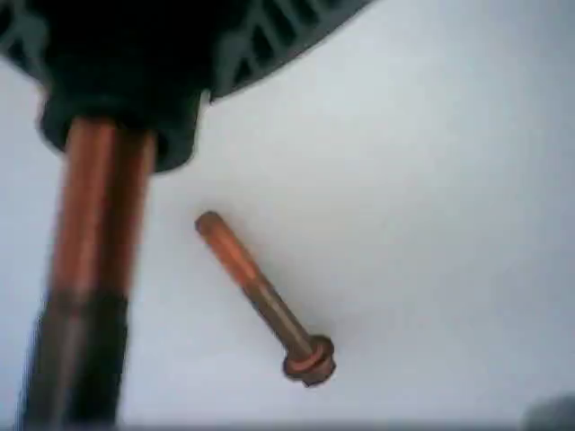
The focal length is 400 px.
Q: How long would a straight line from the spot at pixel column 272, row 385 to the spot at pixel column 216, row 373 be in mm?
A: 32 millimeters
Q: Checking: how far is the spot at pixel column 223, row 393 from my camera right now in mm?
A: 223 millimeters
Q: Checking: how far is the spot at pixel column 272, row 385 from my camera right now in mm?
A: 228 millimeters
